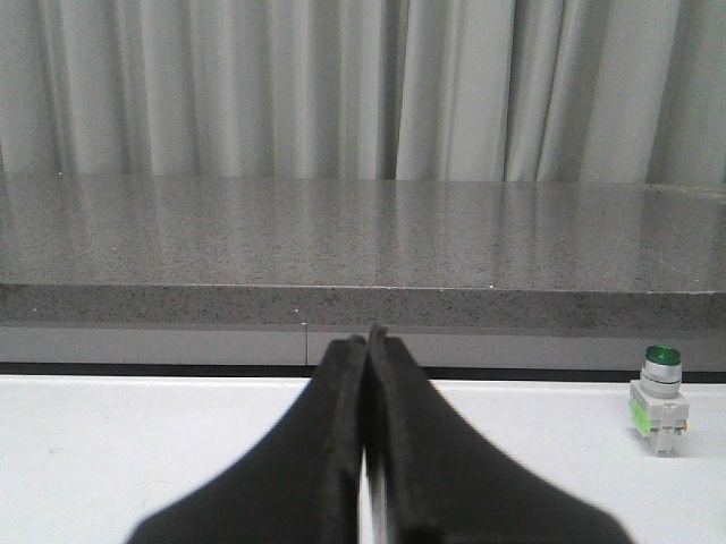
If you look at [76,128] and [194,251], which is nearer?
[194,251]

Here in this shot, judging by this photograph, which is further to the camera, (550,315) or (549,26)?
(549,26)

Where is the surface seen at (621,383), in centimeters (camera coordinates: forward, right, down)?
(54.4, 24.9, 13.3)

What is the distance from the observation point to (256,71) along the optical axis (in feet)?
3.648

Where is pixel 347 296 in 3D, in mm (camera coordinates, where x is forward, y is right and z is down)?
(521, -15, 46)

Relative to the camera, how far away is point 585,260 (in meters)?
0.603

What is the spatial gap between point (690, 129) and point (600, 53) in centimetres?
26.2

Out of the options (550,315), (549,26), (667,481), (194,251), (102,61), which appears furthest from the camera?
(102,61)

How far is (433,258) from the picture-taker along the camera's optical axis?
0.607 metres

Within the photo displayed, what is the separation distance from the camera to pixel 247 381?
541 mm

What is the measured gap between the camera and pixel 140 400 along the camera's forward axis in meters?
0.506

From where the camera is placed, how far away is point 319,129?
44.37 inches

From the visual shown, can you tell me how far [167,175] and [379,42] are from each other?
50.8cm

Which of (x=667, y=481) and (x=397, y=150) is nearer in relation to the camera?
(x=667, y=481)

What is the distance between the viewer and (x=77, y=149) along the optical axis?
1132 mm

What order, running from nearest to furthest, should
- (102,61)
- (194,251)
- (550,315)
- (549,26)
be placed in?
(550,315), (194,251), (549,26), (102,61)

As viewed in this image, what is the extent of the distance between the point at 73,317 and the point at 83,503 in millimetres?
204

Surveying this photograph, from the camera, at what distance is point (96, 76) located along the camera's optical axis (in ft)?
3.642

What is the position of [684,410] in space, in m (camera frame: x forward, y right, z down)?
(0.422, 0.241, 0.123)

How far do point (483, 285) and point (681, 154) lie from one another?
0.896m

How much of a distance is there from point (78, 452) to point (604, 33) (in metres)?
1.108

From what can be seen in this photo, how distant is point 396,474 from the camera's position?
7.2 cm

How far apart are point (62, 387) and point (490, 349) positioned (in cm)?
40.8
